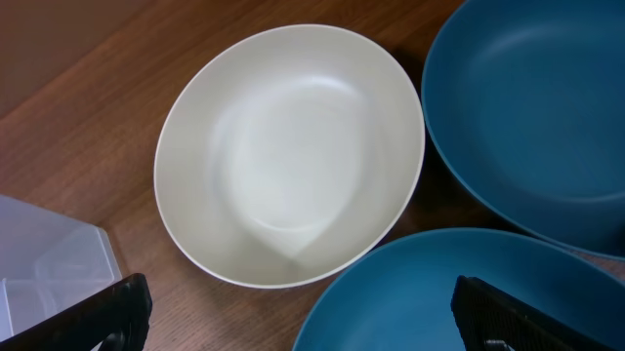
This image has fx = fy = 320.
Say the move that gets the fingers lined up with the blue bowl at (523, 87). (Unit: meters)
right: 0.164, then up: 0.032
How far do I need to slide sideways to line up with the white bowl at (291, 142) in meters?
left: 0.017
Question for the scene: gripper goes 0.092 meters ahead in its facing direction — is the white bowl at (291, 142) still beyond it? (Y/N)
Y
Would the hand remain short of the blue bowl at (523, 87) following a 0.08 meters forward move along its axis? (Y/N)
Y
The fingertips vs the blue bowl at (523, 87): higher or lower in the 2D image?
lower
